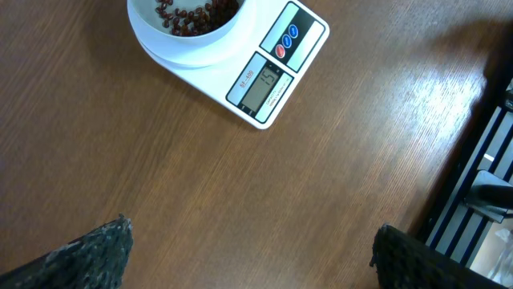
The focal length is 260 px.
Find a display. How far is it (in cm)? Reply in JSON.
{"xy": [268, 77], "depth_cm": 30.8}
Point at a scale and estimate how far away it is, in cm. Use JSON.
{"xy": [244, 67], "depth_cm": 30.4}
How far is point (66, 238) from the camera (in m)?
0.313
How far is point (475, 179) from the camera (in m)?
0.306
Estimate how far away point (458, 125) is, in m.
0.329
